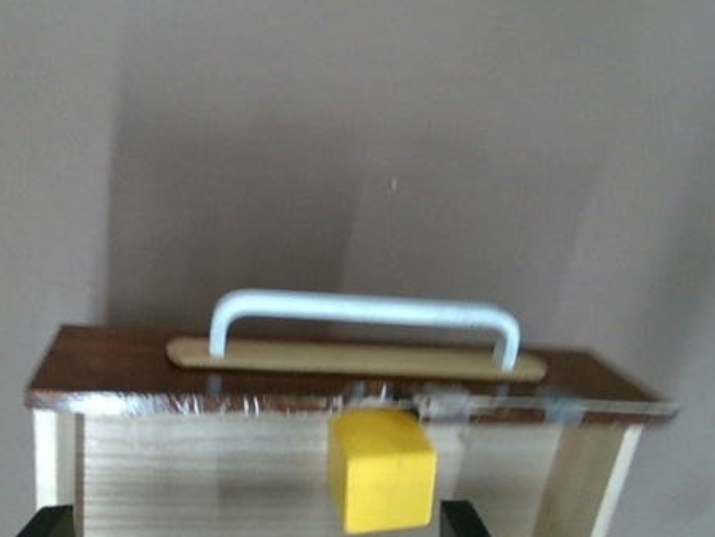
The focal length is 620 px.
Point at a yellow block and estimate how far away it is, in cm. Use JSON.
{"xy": [380, 473], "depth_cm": 29.7}
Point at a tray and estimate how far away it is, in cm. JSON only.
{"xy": [203, 526], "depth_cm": 37.6}
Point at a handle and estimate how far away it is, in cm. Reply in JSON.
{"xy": [363, 309], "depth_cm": 31.0}
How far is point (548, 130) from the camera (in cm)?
44.4
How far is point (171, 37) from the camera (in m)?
0.382
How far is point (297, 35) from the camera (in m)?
0.393
